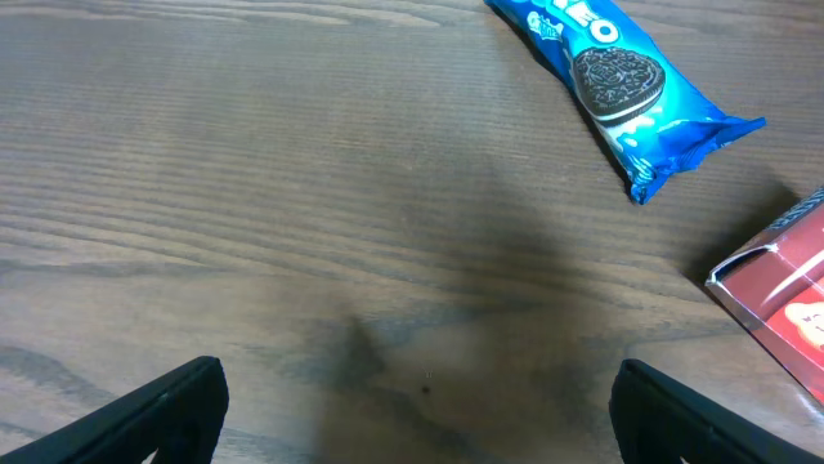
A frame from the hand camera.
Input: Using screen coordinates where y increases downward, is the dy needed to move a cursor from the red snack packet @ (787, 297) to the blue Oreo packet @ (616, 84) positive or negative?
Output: Negative.
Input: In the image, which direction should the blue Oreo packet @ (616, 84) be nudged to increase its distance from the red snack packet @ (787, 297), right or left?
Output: Left.
